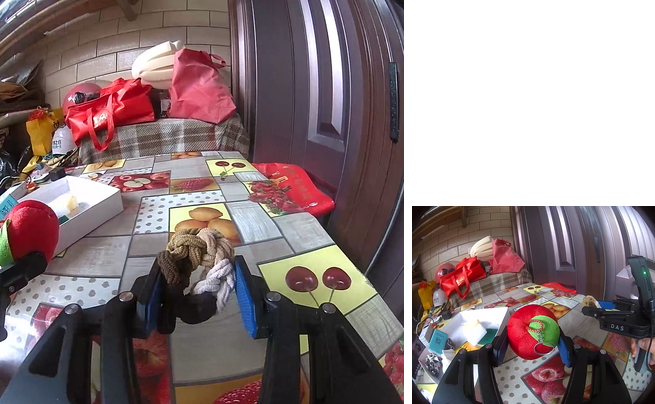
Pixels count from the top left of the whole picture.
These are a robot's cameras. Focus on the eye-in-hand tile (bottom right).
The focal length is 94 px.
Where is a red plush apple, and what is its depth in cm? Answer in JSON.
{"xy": [524, 332], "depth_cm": 8.6}
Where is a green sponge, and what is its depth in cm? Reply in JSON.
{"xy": [488, 335], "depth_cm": 20.2}
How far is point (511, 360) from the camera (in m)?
0.168
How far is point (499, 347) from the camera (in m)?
0.073
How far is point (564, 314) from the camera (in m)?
0.298
